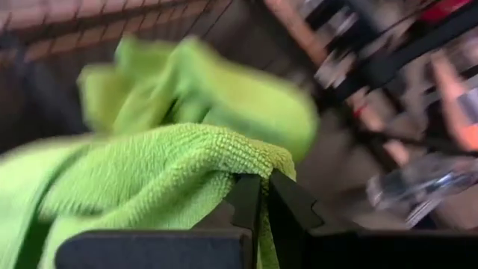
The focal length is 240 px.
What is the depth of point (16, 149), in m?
0.222
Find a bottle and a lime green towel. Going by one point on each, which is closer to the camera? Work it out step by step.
Bottle: pixel (438, 175), depth ≈ 48.3 cm
Lime green towel: pixel (172, 83), depth ≈ 28.3 cm
Depths: 28.3 < 48.3
Closer to the camera: lime green towel
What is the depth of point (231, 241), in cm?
3.5
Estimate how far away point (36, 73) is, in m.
0.257
